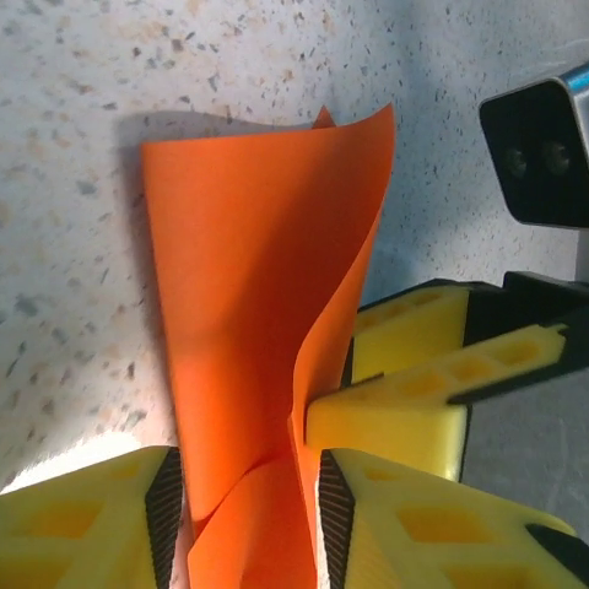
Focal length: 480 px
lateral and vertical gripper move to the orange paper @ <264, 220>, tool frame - Right 3 mm, up 31 mm.
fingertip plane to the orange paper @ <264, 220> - 58 mm.
